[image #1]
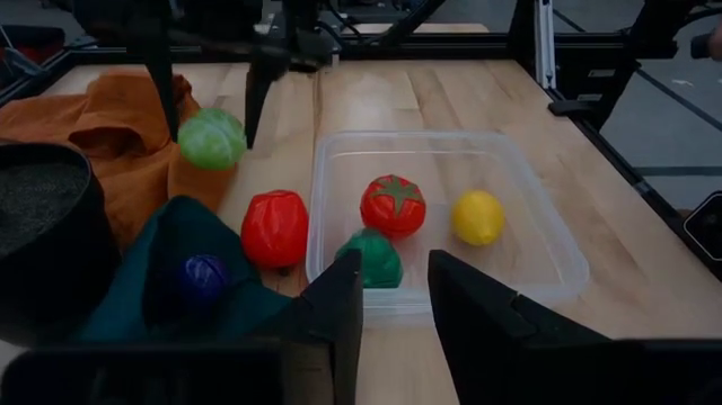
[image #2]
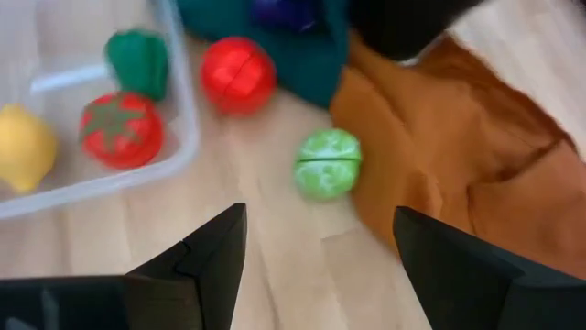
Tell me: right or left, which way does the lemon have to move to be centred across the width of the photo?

right

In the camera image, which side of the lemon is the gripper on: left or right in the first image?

left

